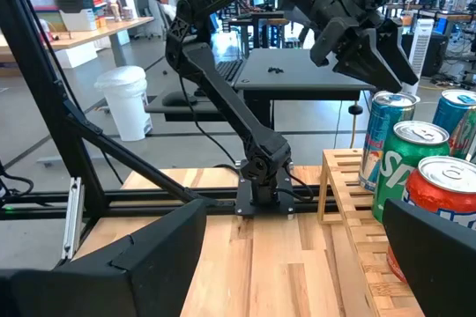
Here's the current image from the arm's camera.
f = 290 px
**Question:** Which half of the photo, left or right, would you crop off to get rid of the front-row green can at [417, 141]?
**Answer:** right

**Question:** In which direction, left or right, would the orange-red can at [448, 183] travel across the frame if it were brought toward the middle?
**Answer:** left

